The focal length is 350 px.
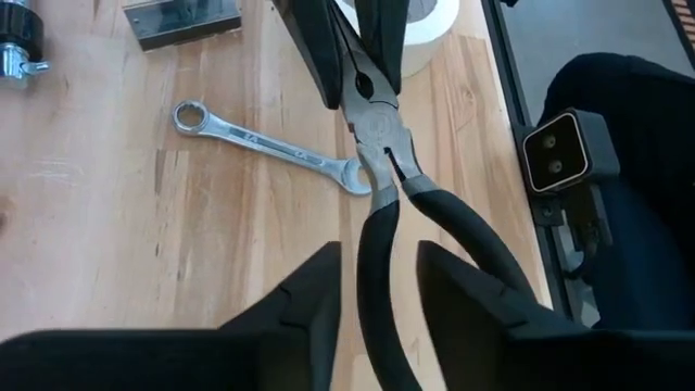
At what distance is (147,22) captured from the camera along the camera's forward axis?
0.709ft

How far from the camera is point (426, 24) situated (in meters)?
0.23

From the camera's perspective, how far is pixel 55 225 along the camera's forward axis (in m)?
0.18

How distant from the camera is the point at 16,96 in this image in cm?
19.3

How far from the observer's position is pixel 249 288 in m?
0.19

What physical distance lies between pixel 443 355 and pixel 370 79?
8.6 centimetres

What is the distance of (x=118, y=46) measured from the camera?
218 millimetres

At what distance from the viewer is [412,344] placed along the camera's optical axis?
200mm

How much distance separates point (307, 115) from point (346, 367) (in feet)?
0.51

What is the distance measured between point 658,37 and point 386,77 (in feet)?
7.76

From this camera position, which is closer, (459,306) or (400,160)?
(459,306)

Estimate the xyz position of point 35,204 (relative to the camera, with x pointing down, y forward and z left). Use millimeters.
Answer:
(3, 178, 161)

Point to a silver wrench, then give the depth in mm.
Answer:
(272,147), 215 mm

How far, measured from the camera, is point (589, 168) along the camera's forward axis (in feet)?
0.68

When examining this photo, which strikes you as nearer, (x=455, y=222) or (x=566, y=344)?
(x=566, y=344)

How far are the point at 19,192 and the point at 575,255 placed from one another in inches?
12.94

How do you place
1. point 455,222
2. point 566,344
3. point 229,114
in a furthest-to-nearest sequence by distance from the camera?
1. point 229,114
2. point 455,222
3. point 566,344

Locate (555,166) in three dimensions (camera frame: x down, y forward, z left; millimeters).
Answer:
(-21, 229, -134)
